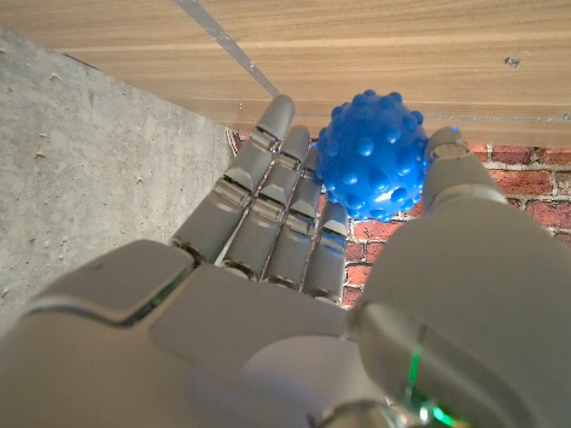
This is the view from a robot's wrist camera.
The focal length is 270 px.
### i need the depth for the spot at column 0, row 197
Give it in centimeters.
I'd say 29.3 cm.

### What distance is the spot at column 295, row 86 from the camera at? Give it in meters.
Somewhere near 0.365 m.

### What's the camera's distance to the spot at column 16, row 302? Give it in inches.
12.3 in.

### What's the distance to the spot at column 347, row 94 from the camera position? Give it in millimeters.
379 mm from the camera.

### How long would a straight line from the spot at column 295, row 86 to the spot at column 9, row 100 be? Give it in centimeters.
Estimated: 30.8 cm.

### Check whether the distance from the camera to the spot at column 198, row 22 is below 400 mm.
Yes.

